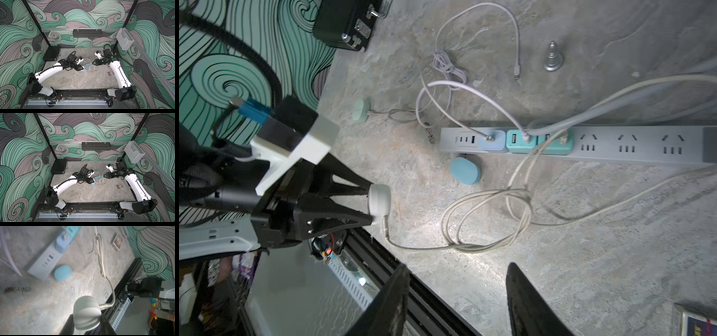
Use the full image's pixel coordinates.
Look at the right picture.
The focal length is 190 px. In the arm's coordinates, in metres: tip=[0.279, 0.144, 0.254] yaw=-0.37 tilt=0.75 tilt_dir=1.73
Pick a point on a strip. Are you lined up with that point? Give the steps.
Strip: at (616, 145)
Going straight down, the gripper lands at: (516, 221)
Gap right in the image ≈ 0.135 m
Gap up in the image ≈ 0.103 m
Image right, in the arm's axes = (cos(yaw), sin(yaw)) = (cos(-0.37), sin(-0.37)) = (0.932, -0.362)
Image up, in the arm's axes = (-sin(yaw), cos(yaw)) = (0.362, 0.932)
Move = gap right · image right + gap up · image up = 0.135 · (0.932, -0.362) + 0.103 · (0.362, 0.932) = (0.163, 0.047) m
New position = tip + move = (0.279, 0.144) + (0.163, 0.047) = (0.442, 0.191) m
Length of the move = √(0.163² + 0.047²) = 0.170 m
Lined up (within 0.02 m)? 0.170 ≥ 0.02, so no
